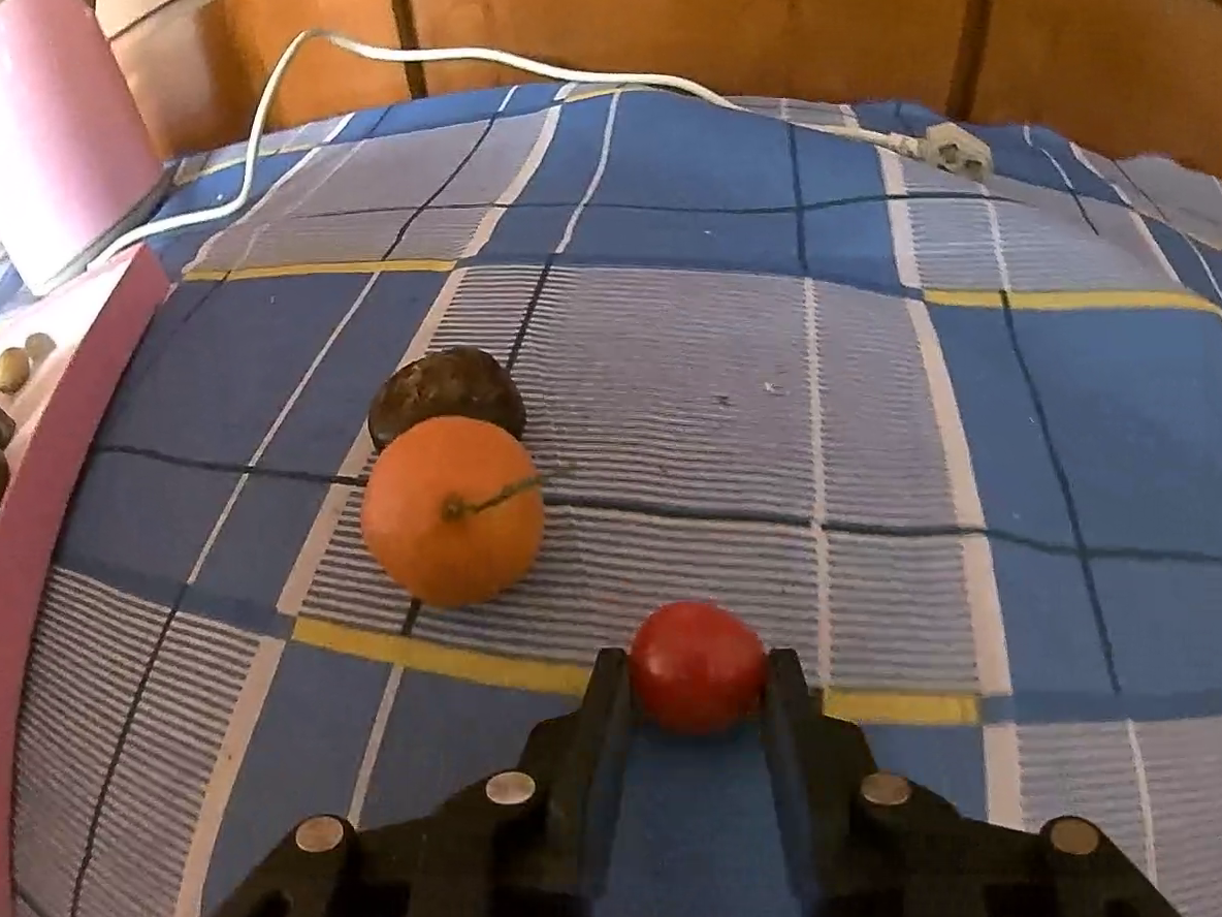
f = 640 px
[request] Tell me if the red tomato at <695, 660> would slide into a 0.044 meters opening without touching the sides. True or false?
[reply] True.
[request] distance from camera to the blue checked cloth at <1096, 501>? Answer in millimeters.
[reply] 161 millimeters.
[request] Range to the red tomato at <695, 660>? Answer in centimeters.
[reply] 11.1 centimeters.
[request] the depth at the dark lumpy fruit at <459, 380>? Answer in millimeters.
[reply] 156 millimeters.
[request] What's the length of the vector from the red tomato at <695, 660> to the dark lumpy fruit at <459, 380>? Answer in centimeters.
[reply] 9.7 centimeters.
